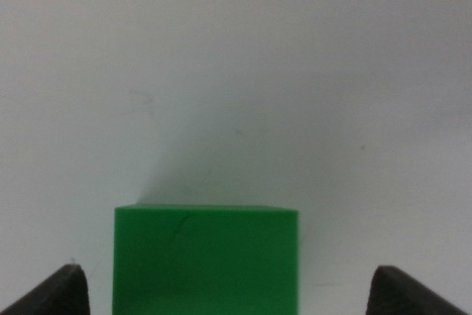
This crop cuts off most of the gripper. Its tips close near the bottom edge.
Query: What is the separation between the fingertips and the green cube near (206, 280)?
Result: About 0.011 m straight-line.
